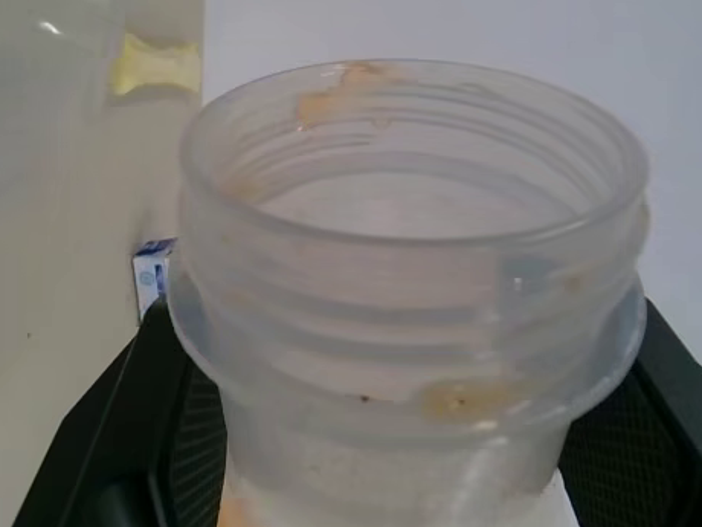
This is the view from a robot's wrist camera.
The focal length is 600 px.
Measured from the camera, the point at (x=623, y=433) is 7.0 cm away.
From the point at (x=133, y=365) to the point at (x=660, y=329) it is 6.0 cm.
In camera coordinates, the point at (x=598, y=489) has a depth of 7.5 cm.
